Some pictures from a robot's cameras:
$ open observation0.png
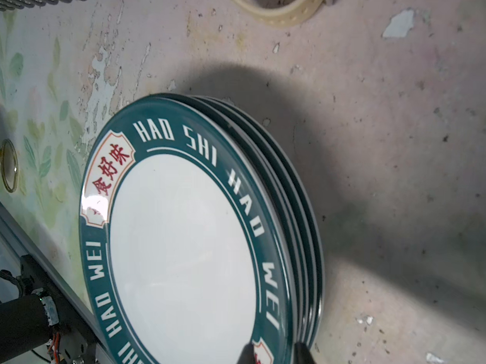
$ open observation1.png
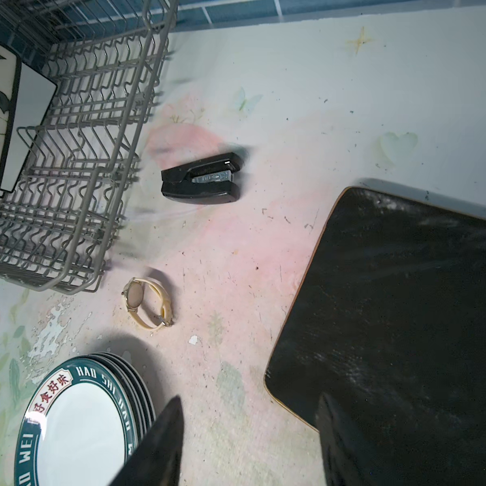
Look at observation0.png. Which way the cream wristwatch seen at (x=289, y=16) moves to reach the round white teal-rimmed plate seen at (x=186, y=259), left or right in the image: left.
